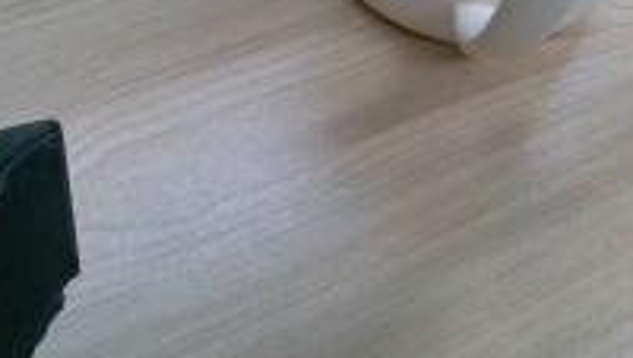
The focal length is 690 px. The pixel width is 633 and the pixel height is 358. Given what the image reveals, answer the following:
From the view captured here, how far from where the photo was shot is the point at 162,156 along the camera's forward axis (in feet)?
0.505

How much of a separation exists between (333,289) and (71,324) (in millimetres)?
52

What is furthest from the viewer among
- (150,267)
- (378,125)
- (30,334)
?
(378,125)

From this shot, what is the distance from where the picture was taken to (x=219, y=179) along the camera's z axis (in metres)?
0.153

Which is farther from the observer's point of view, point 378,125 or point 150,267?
point 378,125

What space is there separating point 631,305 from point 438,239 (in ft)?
0.143

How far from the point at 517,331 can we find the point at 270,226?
2.19 inches

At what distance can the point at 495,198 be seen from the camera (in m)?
0.158

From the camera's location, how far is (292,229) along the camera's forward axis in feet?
0.490

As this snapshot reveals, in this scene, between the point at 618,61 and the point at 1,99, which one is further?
the point at 618,61

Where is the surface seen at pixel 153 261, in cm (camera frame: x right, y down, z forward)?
(-3.3, 1.6, 14.3)

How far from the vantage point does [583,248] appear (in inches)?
6.09

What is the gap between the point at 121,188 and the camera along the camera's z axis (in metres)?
0.150

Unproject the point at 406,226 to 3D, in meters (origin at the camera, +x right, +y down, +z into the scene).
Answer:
(0.020, 0.010, 0.152)

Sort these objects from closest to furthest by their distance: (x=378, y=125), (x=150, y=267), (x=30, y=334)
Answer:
(x=30, y=334) → (x=150, y=267) → (x=378, y=125)

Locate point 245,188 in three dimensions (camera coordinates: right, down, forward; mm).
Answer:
(-16, 2, 152)

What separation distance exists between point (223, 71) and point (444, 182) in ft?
0.194

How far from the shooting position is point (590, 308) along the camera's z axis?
0.487ft

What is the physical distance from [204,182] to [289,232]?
0.072ft

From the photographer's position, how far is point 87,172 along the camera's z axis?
150 millimetres

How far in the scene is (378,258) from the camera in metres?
0.149
